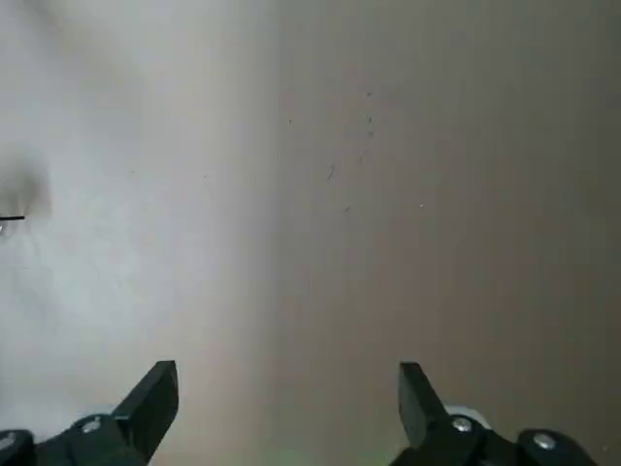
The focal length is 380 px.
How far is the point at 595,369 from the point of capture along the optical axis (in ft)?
1.947

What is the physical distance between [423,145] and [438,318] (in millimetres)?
271

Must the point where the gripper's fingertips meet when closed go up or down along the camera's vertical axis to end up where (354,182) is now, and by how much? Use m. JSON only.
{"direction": "up", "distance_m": 0.134}

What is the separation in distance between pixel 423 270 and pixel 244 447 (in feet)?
1.435

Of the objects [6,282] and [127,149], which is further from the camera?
[6,282]

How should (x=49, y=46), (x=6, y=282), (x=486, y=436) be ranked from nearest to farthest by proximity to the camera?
(x=486, y=436)
(x=49, y=46)
(x=6, y=282)

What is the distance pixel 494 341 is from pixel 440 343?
85 millimetres

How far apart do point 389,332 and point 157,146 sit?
1.531 ft

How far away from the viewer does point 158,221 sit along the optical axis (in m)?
0.595

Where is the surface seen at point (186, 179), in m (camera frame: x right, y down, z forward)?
(-0.193, -0.086, 0.581)

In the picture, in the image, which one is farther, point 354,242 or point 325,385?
point 325,385

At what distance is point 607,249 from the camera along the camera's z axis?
0.561 meters

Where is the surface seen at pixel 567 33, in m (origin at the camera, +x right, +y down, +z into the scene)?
(0.353, -0.278, 0.516)

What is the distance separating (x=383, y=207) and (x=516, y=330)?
0.290 meters

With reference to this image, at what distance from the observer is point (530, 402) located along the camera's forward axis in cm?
61.0

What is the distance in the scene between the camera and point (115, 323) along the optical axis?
63.0cm

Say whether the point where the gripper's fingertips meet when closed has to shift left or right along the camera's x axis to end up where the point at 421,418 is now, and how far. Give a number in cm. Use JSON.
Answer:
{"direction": "right", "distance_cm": 4.0}

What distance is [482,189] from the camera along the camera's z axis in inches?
21.94

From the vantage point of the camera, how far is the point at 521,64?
52.5cm

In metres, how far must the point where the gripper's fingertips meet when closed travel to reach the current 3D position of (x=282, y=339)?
0.477

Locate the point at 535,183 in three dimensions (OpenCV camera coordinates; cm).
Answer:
(33.0, -7.6, 55.1)

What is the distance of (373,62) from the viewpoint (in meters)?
0.536

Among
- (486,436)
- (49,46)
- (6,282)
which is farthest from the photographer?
(6,282)

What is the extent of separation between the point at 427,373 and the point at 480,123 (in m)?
0.398

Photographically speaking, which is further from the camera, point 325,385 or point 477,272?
point 325,385

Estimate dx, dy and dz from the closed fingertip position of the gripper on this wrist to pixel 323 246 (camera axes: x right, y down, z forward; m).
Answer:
(0.027, -0.037, 0.431)

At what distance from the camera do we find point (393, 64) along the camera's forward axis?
53.5 centimetres
